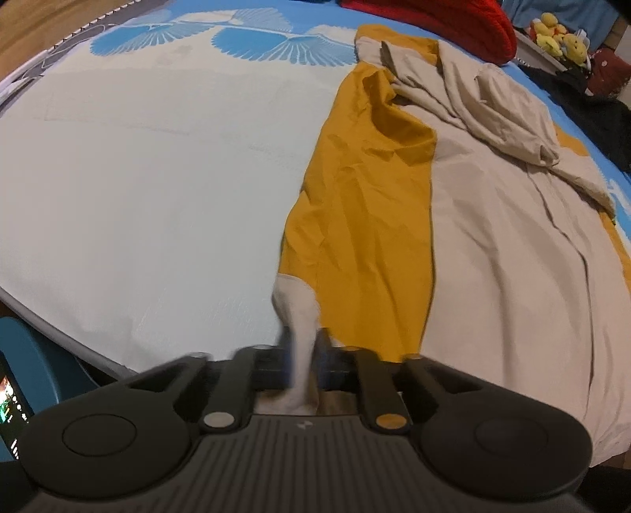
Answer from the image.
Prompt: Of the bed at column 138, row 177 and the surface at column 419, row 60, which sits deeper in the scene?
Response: surface at column 419, row 60

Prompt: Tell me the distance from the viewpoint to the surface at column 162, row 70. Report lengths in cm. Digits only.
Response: 31.8

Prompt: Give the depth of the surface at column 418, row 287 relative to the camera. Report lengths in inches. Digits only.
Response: 8.0

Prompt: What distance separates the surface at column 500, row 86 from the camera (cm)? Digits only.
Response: 33.0

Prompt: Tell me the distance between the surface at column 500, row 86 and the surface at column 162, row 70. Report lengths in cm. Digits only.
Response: 51.8

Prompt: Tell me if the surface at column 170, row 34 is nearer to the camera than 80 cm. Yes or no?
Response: yes

